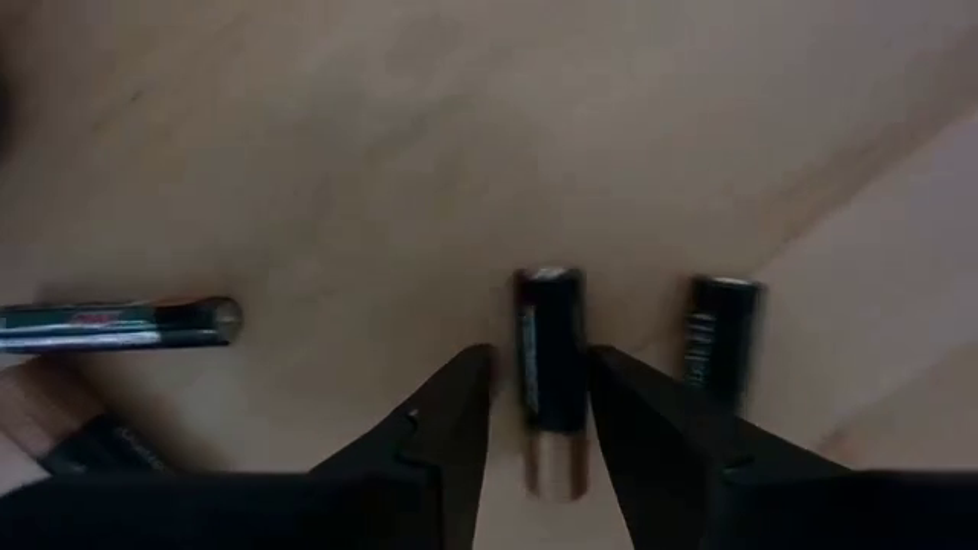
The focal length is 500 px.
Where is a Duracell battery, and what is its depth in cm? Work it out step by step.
Location: (552, 342)
Endpoints: (522, 385), (585, 383)
Size in the image = sqrt((585 - 522)^2 + (385 - 383)^2) = 63 px
Real size ≈ 1.3 cm
Distance = focal length * real size / size in the image = 500 * 1.3 / 63 = 10.3 cm
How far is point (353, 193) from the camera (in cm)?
10.1
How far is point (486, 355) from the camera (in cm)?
10.0
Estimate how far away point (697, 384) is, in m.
0.10
